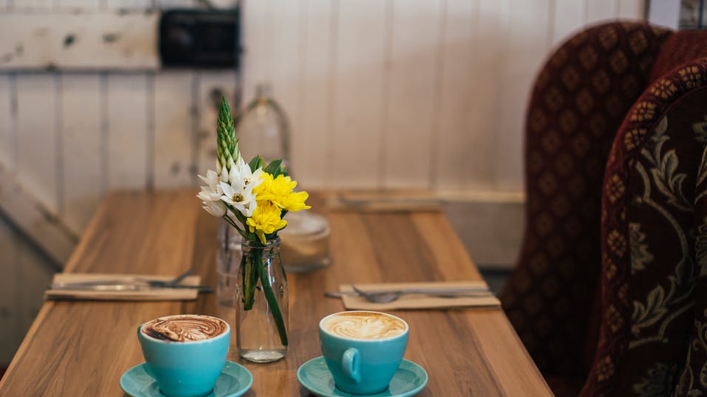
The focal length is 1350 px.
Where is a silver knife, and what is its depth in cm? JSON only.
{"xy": [121, 287], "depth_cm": 187.6}
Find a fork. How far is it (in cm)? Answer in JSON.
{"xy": [399, 292], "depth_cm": 185.5}
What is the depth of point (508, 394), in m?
1.527
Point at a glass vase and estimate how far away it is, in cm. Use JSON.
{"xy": [261, 303], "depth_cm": 161.8}
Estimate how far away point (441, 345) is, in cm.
167.1
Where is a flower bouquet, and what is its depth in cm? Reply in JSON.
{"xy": [253, 215], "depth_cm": 155.1}
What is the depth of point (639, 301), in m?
1.728
